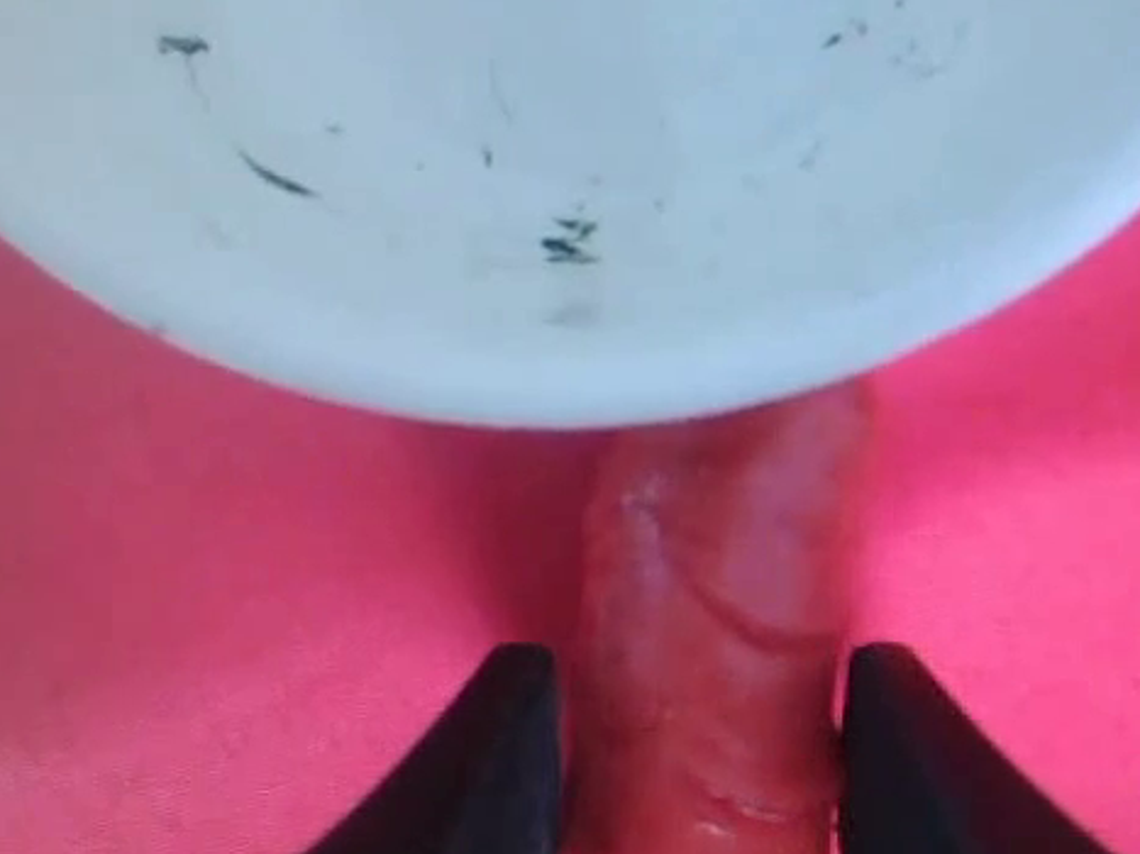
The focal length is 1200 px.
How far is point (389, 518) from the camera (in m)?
0.14
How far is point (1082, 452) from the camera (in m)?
0.14
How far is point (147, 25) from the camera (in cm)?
11.8
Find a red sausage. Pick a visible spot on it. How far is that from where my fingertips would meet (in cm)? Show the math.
Where the fingertips would meet: at (708, 734), depth ~ 12.0 cm
Red sausage: at (701, 667), depth ~ 10.8 cm
Forward = object depth - fingertip depth = 10.8 - 12.0 = -1.2 cm
Right of the fingertips ~ -0.1 cm
Down from the fingertips ~ -0.9 cm
Straight-line distance = sqrt(forward**2 + right**2 + down**2) = sqrt((-1.2)**2 + (-0.1)**2 + (-0.9)**2) = 1.5 cm
